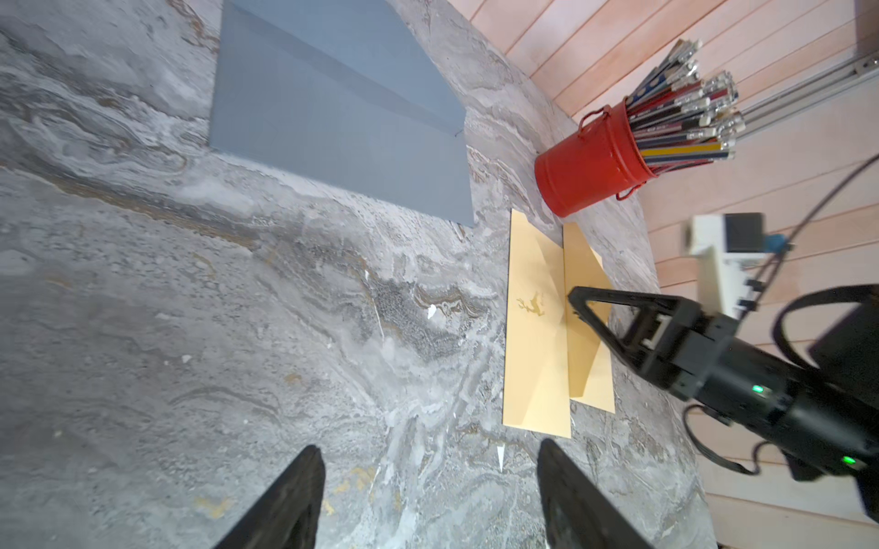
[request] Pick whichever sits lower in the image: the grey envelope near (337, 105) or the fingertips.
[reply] The fingertips are lower in the image.
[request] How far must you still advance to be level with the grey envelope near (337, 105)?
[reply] The grey envelope near (337, 105): 207 mm.
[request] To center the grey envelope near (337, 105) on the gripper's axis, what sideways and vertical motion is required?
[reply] It's 73 mm left and 93 mm up.
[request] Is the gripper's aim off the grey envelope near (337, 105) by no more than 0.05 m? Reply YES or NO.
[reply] NO
